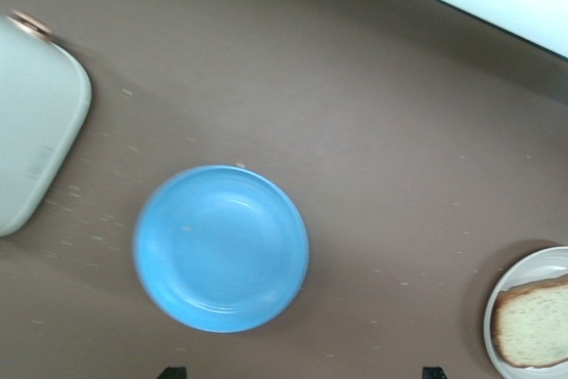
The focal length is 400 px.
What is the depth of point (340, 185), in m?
0.490
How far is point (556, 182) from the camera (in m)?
0.509
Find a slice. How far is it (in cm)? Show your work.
Position in the image: (544, 320)
Edges: (538, 280), (554, 364)
Size in the image = √((554 − 538)² + (364 − 280)²) = 86 px
Real size ≈ 10.9 cm
Depth = focal length × real size / size in the image = 400 × 10.9 / 86 = 50.7 cm
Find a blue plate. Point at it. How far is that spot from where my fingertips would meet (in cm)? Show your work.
Where the fingertips would meet: pixel (306, 374), depth ≈ 16.4 cm
Blue plate: pixel (221, 246), depth ≈ 48.1 cm
Forward = object depth − fingertip depth = 48.1 − 16.4 = 31.7 cm
Right of the fingertips ≈ -12.2 cm
Down from the fingertips ≈ -3.6 cm
Distance = √(forward² + right² + down²) = √(31.7² + (-12.2)² + (-3.6)²) = 34.2 cm
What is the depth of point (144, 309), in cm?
49.0
